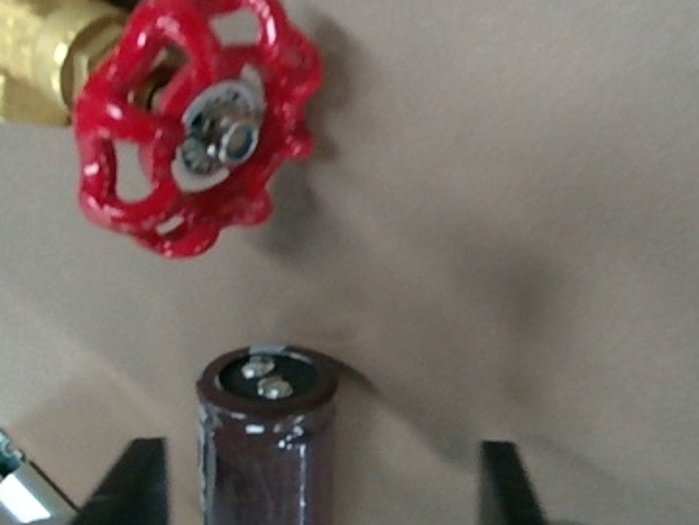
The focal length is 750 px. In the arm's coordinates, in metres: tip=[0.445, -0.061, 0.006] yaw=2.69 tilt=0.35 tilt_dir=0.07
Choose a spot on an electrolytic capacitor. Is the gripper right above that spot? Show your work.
Electrolytic capacitor: at (266, 498)
Where the gripper would land: (321, 499)
Gap right in the picture ≈ -0.005 m
Gap up in the picture ≈ 0.010 m
Picture right, in the arm's axes = (cos(yaw), sin(yaw)) = (cos(2.69), sin(2.69)) = (-0.900, 0.436)
Picture up, in the arm's axes = (-sin(yaw), cos(yaw)) = (-0.436, -0.900)
Move = gap right * picture right + gap up * picture up = -0.005 * (-0.900, 0.436) + 0.010 * (-0.436, -0.900) = (0.000, -0.011) m
Goal = tip + move = (0.445, -0.061) + (0.000, -0.011) = (0.445, -0.072) m
Length of the move = sqrt(0.000^2 + (-0.011)^2) = 0.011 m
Lined up (within 0.02 m)? 0.011 < 0.02, so yes
